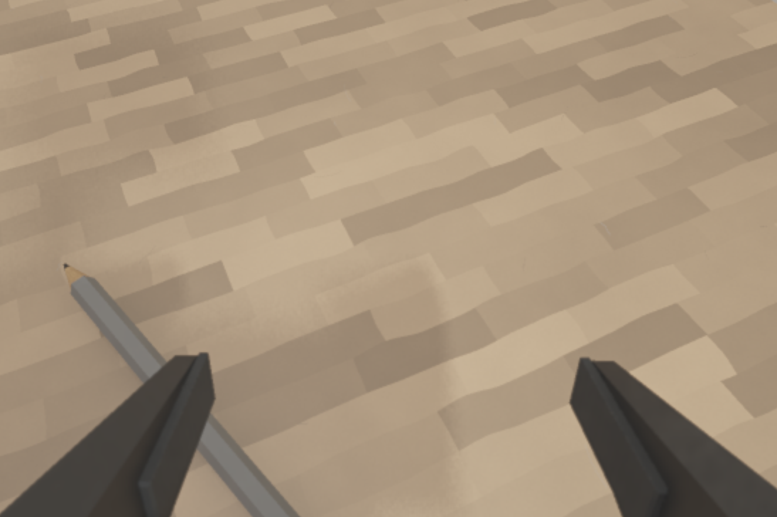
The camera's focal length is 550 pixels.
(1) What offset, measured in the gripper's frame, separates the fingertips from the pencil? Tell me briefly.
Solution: 38 millimetres left, 42 millimetres down and 16 millimetres forward, gripper frame.
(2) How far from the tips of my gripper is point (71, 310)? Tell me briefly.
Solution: Roughly 121 millimetres.
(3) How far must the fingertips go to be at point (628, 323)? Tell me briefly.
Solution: About 100 millimetres.
